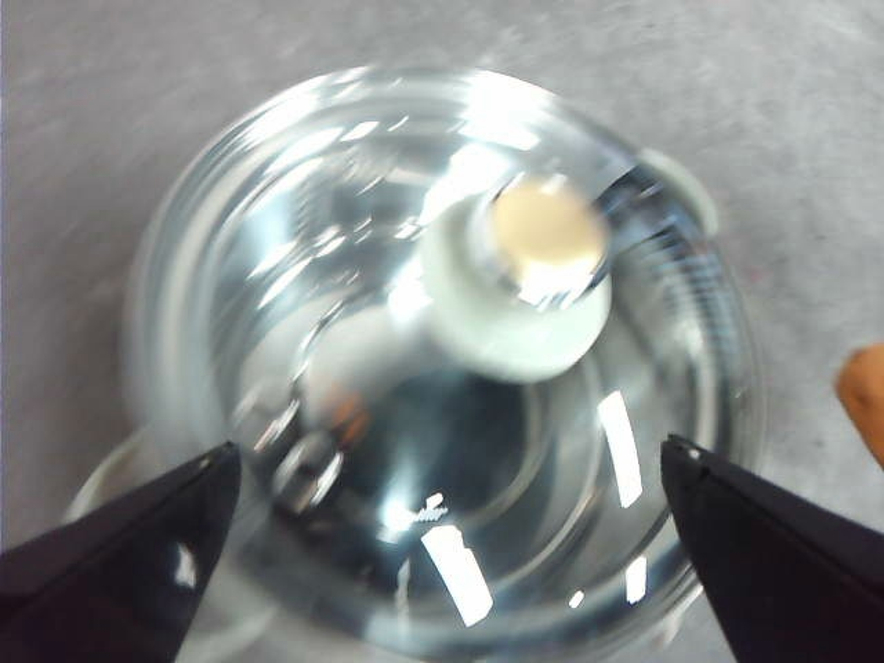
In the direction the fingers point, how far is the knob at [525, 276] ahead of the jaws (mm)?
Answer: 66 mm
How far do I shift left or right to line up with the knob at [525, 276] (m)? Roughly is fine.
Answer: Right by 0.02 m
